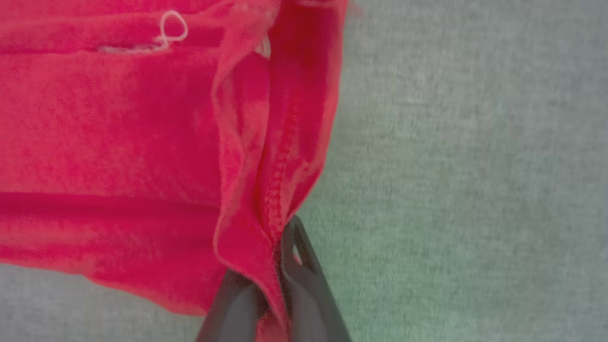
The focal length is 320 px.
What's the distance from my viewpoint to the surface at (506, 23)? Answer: roughly 4.4 inches
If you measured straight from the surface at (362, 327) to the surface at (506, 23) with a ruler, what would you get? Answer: roughly 4.5 inches
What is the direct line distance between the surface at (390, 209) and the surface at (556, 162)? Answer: roughly 2.3 inches
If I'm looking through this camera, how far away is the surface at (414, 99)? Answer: roughly 4.3 inches
